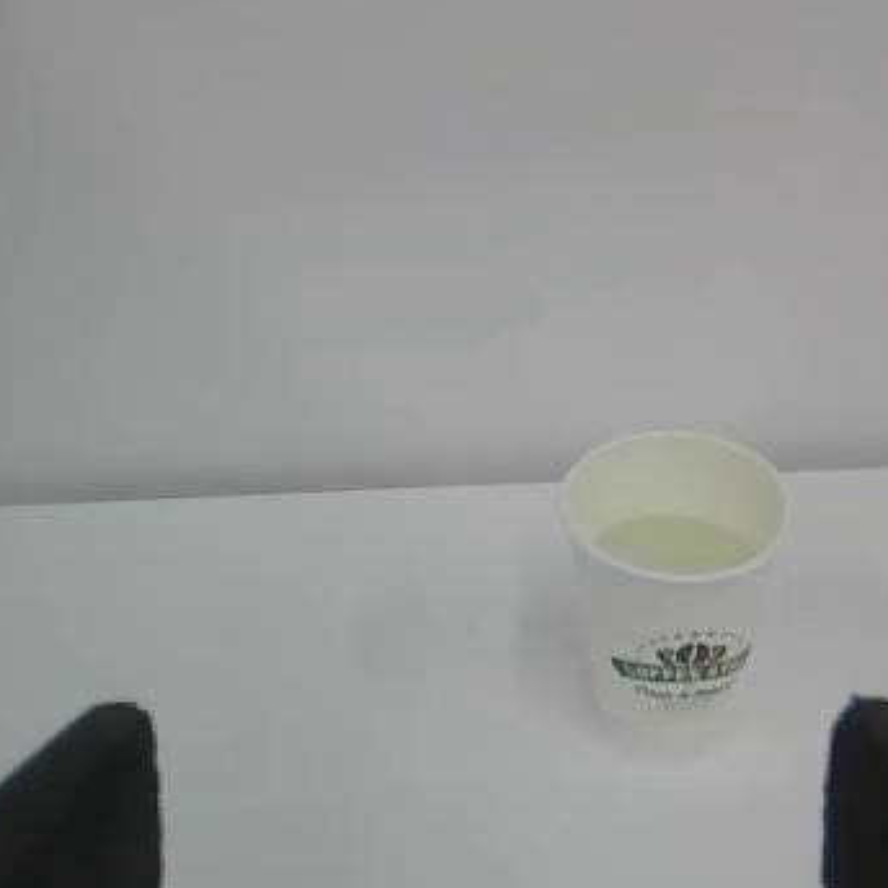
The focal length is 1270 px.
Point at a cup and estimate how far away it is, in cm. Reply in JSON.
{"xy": [675, 584], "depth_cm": 41.3}
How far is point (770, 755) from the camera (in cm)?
49.9
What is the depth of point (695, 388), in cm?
62.9
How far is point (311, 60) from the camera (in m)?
0.519
